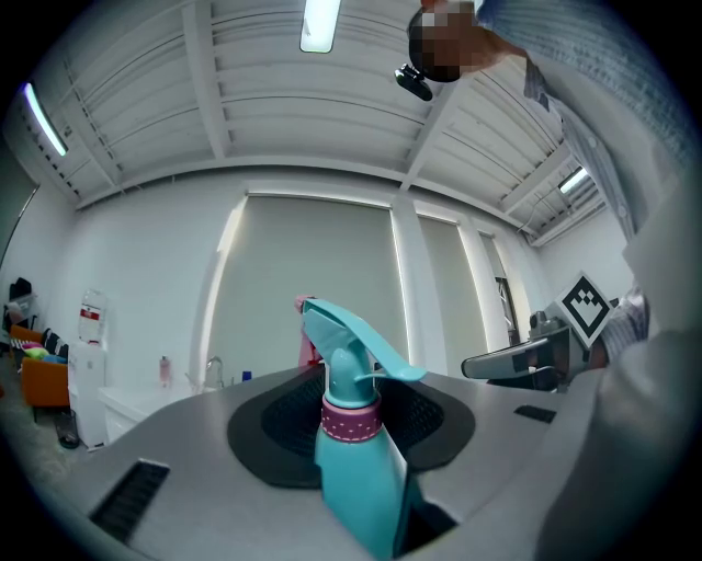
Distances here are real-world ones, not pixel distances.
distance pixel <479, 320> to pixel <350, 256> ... 1.66 m
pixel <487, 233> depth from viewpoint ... 2.30 m
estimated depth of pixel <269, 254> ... 1.32 m
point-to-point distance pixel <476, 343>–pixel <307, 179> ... 2.52 m
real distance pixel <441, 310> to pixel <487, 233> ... 1.94 m
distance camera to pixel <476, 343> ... 1.51 m
